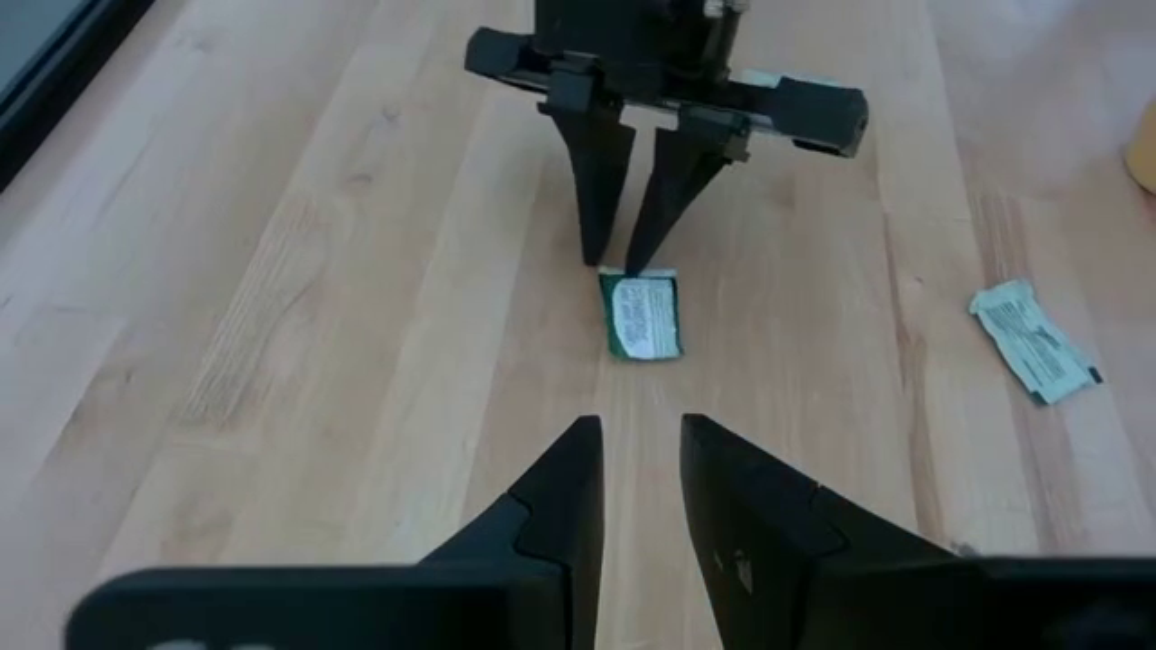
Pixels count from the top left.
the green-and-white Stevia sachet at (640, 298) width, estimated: 0.034 metres.
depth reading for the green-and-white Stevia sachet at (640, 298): 0.281 metres.
